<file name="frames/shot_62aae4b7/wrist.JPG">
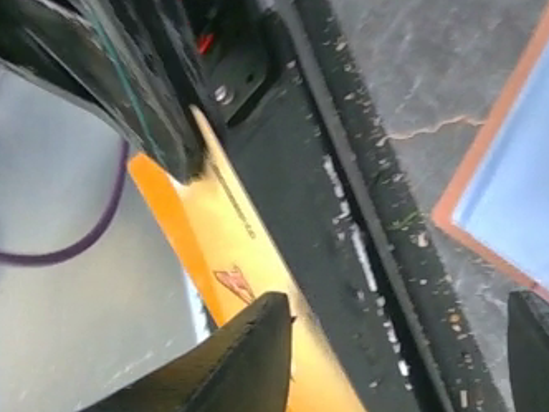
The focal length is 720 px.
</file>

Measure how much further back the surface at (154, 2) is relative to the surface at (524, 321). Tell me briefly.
About 34 mm.
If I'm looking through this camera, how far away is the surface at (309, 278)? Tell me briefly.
351 mm or so.
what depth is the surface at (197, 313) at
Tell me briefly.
Approximately 415 mm.
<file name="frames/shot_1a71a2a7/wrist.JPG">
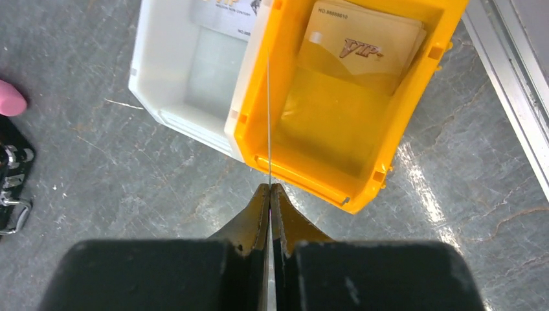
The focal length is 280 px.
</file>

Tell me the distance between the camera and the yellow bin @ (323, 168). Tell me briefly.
Around 283 mm.
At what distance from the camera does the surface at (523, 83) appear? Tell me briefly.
About 222 mm from the camera.
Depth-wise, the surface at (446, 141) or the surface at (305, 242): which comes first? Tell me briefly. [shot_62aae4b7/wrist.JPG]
The surface at (446, 141), it seems.
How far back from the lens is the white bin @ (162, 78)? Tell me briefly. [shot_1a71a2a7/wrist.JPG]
286 mm.
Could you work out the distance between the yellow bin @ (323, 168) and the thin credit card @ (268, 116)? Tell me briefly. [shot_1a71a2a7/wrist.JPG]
About 79 mm, straight-line.
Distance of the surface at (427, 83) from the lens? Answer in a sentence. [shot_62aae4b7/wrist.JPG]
The camera is 319 mm from the surface at (427, 83).
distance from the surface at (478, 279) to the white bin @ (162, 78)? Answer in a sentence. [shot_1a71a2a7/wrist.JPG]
I get 369 mm.
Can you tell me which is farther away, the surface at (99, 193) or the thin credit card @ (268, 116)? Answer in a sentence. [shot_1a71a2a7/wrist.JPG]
It would be the surface at (99, 193).
